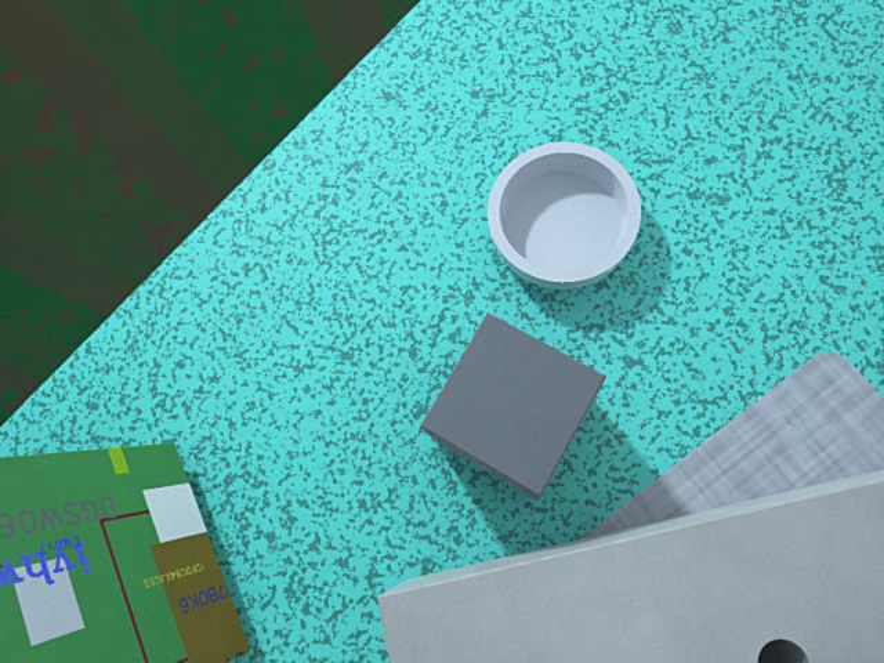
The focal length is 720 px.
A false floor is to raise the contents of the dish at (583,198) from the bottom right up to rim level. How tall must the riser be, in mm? 13 millimeters
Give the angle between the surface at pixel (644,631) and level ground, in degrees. 0 degrees
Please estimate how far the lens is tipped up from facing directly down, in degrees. 16 degrees
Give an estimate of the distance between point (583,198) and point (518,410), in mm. 105 millimeters
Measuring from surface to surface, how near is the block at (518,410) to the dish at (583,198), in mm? 27 millimeters
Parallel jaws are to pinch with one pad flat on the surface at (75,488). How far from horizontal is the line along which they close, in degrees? 21 degrees
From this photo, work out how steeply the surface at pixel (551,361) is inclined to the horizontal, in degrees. 0 degrees
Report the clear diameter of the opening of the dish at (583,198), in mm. 49 millimeters
